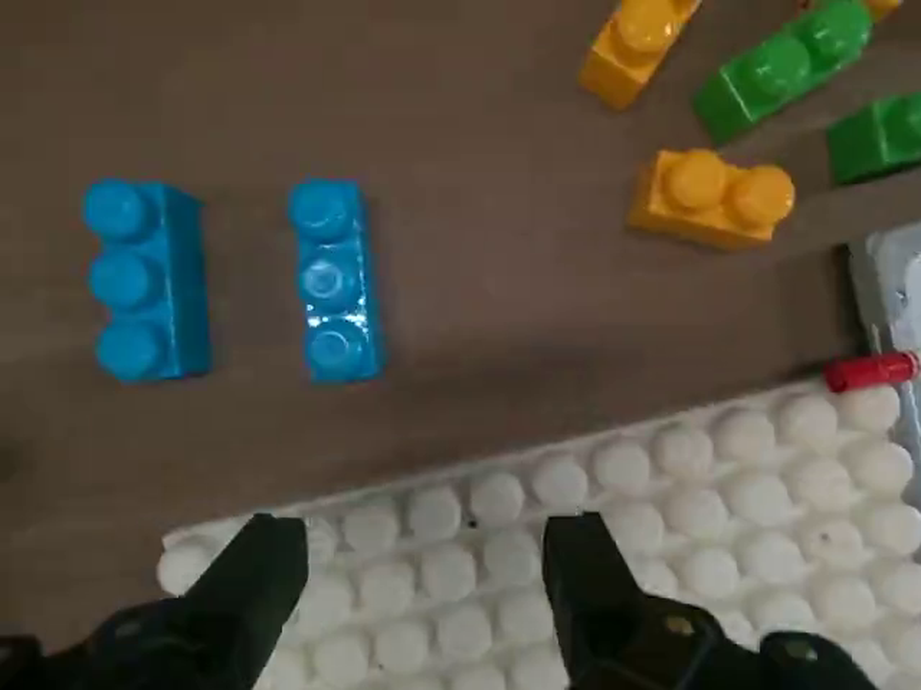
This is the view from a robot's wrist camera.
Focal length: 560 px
longest side of the blue block seen at column 148, row 269: 91 millimeters
the blue block seen at column 148, row 269 width across: 55 millimeters
